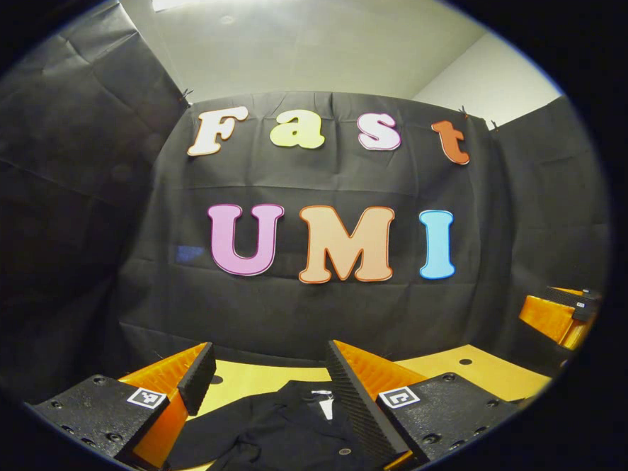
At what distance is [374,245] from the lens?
755 millimetres

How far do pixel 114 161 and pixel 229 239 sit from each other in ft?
1.806

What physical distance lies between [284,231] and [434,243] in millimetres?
560

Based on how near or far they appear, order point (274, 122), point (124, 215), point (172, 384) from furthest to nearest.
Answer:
point (274, 122), point (124, 215), point (172, 384)

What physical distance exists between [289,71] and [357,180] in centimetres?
166.8

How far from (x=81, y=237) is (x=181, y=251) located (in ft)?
1.339

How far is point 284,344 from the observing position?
71.3 centimetres

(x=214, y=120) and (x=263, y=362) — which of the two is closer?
(x=263, y=362)

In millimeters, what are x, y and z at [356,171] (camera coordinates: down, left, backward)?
(-266, -165, -798)

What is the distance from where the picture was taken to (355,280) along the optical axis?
0.744 metres

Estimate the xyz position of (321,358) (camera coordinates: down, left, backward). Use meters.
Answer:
(0.513, -0.050, -0.716)

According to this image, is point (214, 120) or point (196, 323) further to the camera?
point (214, 120)

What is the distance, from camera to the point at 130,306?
64.5 cm

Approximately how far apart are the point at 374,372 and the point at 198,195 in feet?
2.955

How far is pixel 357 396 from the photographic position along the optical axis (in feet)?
0.251

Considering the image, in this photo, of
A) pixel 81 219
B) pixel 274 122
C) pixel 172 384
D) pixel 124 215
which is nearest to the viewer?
pixel 172 384

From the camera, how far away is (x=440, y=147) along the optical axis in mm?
799

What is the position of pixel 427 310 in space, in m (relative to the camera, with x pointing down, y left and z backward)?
(0.315, -0.445, -0.735)

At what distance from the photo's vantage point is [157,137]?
0.714 meters

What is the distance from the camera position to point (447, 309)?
717mm

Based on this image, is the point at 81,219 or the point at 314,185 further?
the point at 314,185

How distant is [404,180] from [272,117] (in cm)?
63.6

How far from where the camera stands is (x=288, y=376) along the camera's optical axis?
526 mm
